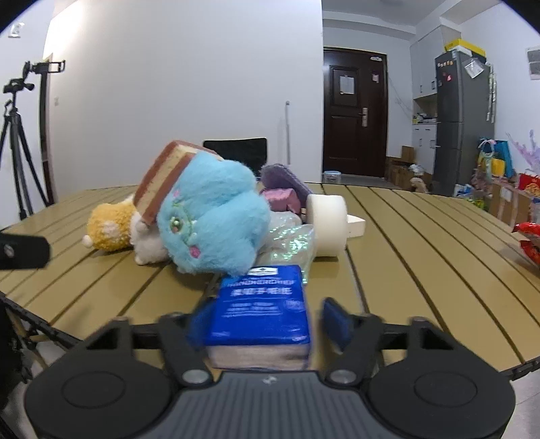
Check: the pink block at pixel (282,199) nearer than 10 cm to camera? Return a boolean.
False
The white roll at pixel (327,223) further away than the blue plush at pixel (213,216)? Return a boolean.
True
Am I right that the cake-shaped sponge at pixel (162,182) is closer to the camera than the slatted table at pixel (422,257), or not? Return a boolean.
True
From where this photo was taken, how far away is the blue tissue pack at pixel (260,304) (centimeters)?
12.3 cm.
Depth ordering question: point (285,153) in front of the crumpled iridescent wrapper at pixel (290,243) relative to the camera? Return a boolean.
False
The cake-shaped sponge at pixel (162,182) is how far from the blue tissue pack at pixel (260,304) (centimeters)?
13.4 cm.
